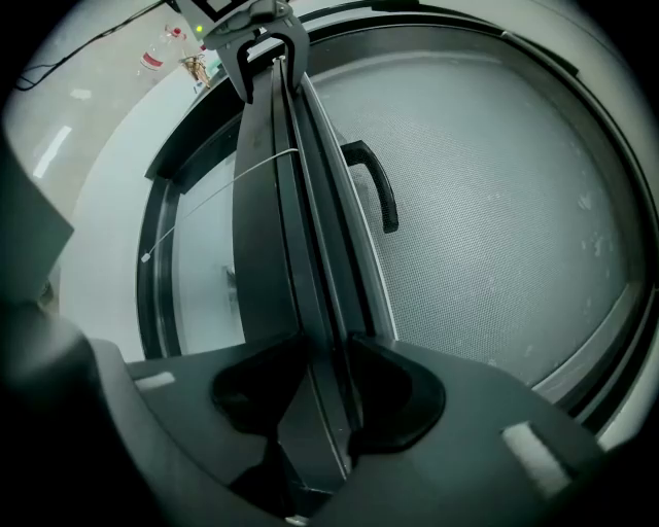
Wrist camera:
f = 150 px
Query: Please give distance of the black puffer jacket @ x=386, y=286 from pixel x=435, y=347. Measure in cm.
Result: No black puffer jacket visible.
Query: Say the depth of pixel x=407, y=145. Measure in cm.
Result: 17.4 cm.
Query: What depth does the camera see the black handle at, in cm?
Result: 13.6 cm.
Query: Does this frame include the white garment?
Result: No.
